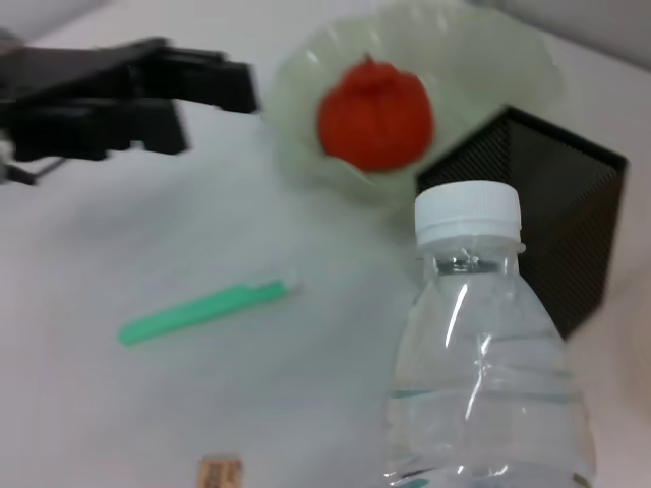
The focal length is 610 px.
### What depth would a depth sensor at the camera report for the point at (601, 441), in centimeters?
31.6

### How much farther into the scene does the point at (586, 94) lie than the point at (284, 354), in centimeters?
11.1

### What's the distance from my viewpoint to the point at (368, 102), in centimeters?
45.0

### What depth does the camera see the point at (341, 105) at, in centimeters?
45.6

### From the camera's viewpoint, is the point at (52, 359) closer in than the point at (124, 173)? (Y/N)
Y.

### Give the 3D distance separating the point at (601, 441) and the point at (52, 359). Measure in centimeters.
33.9

